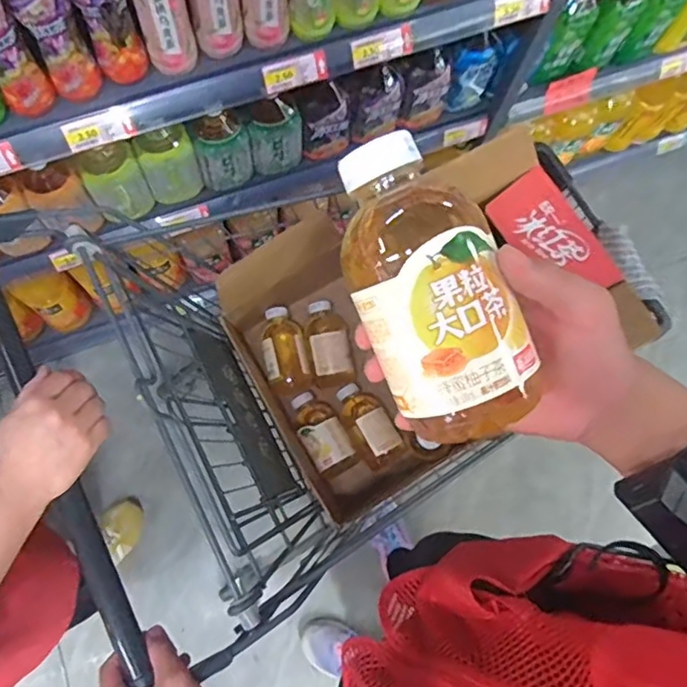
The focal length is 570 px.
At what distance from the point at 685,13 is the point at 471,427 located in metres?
1.237

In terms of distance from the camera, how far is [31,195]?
0.914 meters

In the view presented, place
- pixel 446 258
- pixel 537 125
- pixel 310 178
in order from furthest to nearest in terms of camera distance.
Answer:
1. pixel 537 125
2. pixel 310 178
3. pixel 446 258

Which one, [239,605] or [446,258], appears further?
[239,605]

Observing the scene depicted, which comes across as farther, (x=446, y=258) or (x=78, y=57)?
(x=78, y=57)

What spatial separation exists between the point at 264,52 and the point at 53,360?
931 mm

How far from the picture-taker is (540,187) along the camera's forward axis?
0.793 metres

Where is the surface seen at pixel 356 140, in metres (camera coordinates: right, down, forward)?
(0.023, -0.386, 1.111)

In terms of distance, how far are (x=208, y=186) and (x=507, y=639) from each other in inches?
35.81

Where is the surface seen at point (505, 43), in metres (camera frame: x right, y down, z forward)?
(0.279, -0.521, 1.036)

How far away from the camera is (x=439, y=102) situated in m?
1.102

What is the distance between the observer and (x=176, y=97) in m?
0.841

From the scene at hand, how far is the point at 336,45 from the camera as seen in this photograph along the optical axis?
0.849 meters

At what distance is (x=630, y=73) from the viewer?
127.0cm

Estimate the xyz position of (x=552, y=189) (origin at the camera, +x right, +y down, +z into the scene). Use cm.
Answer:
(27.7, -20.5, 79.0)

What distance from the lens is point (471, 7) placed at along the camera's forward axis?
900mm

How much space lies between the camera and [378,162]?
286 millimetres

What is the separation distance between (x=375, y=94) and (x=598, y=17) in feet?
1.435

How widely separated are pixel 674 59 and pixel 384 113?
2.165 feet

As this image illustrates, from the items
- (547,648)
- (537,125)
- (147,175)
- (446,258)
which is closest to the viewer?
(446,258)

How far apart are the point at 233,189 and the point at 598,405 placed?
35.78 inches

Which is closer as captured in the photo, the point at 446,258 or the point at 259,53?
the point at 446,258

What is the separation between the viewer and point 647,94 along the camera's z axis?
1.405m
